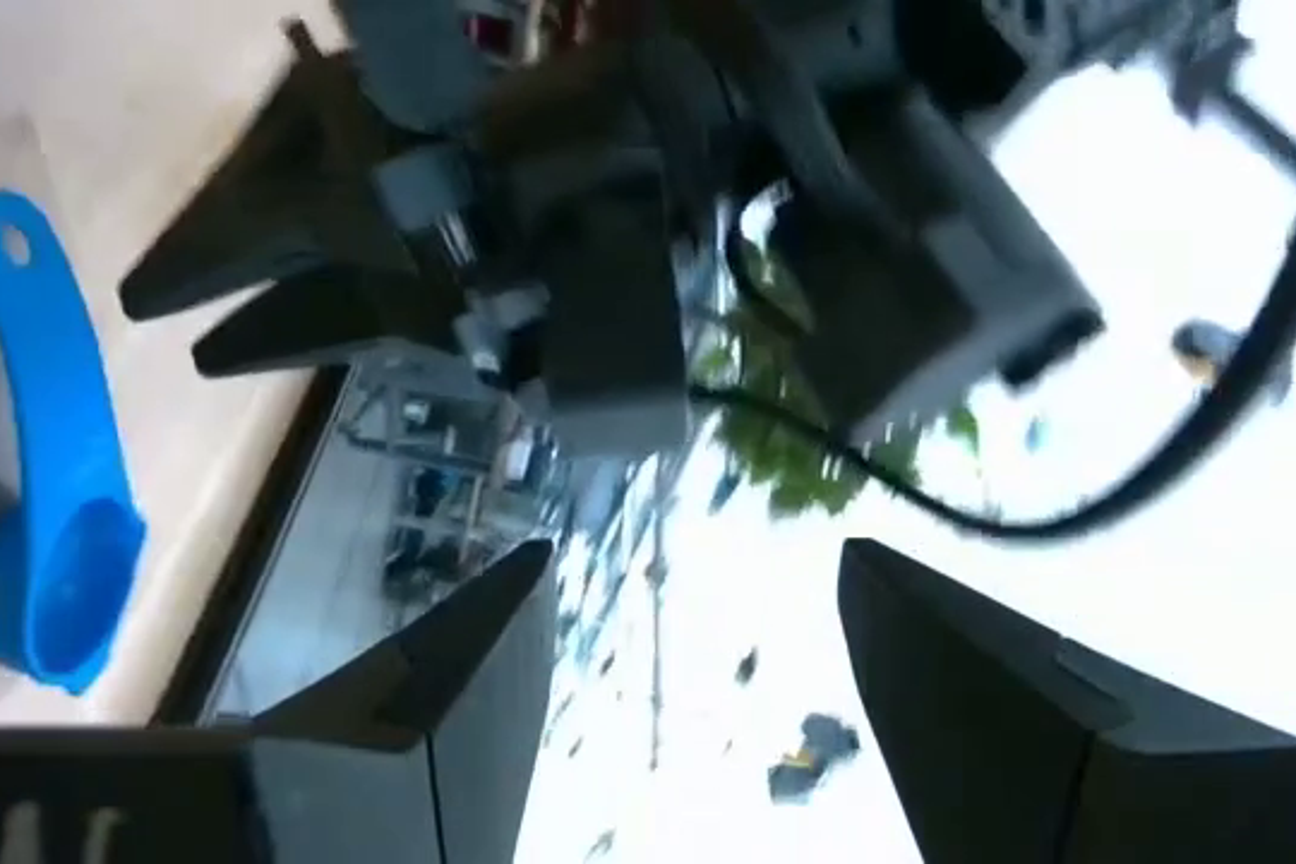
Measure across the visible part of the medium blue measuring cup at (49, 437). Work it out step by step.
Real size ≈ 12.2 cm
Edges: (44, 217), (55, 685)
Size in pixels = √((55 − 44)² + (685 − 217)²) = 468 px
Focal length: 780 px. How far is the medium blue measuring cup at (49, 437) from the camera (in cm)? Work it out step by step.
Depth = focal length × real size ÷ size in pixels = 780 × 12.2 ÷ 468 = 20.3 cm
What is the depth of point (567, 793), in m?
4.478
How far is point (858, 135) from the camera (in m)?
0.186
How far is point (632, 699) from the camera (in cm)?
446.7
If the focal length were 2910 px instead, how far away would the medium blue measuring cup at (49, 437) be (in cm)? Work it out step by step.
Depth = focal length × real size ÷ size in pixels = 2910 × 12.2 ÷ 468 = 75.9 cm
